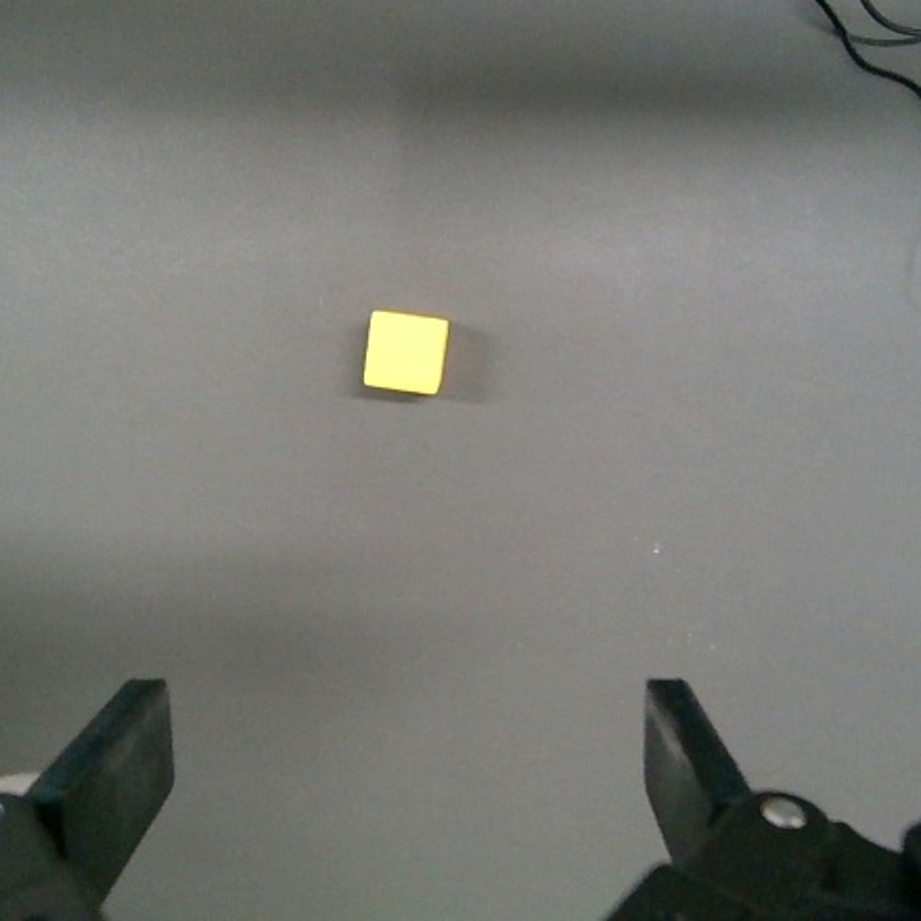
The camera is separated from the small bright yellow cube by 54.4 cm.
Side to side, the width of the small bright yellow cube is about 5.3 cm.
